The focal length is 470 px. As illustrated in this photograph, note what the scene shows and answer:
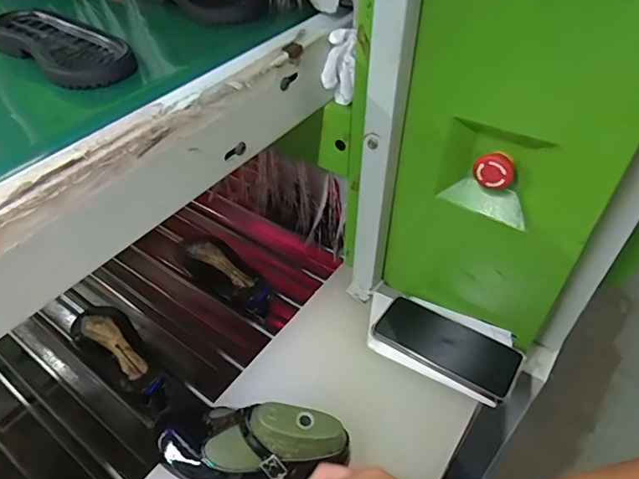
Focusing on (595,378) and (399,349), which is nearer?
(399,349)

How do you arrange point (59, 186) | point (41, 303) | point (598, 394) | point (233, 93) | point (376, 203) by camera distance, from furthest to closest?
point (598, 394) > point (376, 203) > point (233, 93) > point (41, 303) > point (59, 186)

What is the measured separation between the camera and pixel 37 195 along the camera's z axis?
11.56 inches

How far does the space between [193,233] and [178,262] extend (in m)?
0.054

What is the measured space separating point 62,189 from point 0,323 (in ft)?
0.361

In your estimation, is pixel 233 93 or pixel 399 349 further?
pixel 399 349

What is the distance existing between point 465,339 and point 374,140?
12.15 inches

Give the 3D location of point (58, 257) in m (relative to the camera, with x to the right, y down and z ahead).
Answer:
(-0.199, 0.014, 0.342)

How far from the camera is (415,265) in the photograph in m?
0.672

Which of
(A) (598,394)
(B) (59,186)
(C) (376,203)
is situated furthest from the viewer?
(A) (598,394)

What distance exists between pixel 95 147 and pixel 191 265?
1.367ft

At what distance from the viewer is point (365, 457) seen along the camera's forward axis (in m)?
0.579

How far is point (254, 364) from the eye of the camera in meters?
0.619

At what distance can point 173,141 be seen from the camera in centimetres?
37.0

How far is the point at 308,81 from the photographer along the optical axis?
0.517 metres

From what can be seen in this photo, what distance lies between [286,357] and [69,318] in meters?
0.634

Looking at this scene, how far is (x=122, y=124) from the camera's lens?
1.178 ft

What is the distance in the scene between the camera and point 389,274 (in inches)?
26.92

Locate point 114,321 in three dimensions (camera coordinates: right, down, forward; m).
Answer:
(-0.285, 0.113, 0.629)

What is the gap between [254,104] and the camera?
442mm

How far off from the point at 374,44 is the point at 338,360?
37.4 cm

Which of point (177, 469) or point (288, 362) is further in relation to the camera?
point (288, 362)

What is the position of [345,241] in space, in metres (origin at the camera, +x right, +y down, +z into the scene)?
(0.035, 0.003, 0.668)
